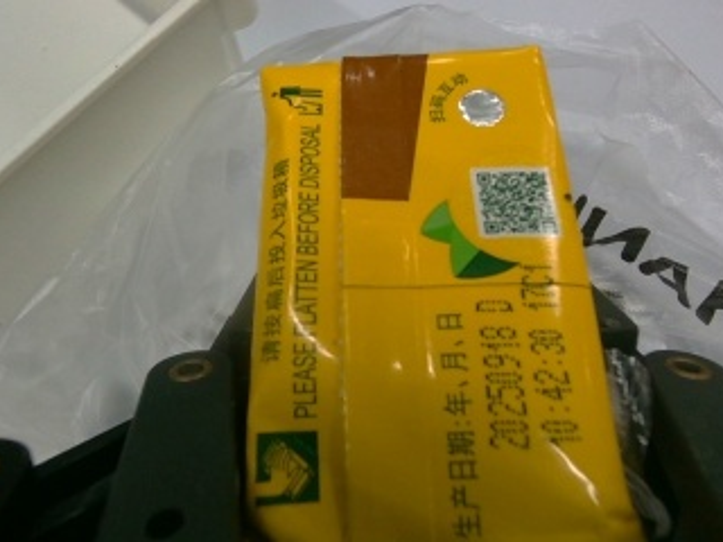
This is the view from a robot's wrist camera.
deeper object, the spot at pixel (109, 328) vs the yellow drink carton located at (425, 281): The spot at pixel (109, 328)
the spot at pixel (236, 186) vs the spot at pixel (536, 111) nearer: The spot at pixel (536, 111)
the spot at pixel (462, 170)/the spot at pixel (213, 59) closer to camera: The spot at pixel (462, 170)
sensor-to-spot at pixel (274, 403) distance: 3 inches
